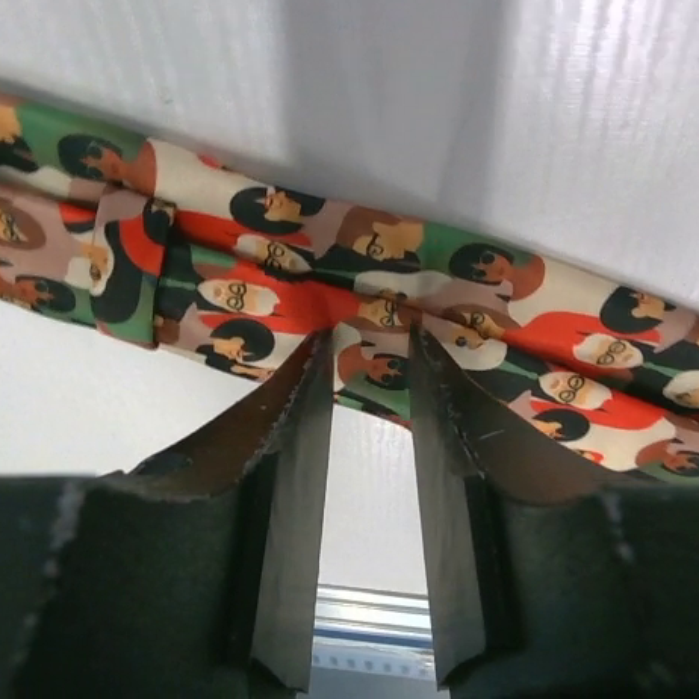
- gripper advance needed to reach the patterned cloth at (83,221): 1.9 cm
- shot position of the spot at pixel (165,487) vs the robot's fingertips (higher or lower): lower
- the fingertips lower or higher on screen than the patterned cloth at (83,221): lower
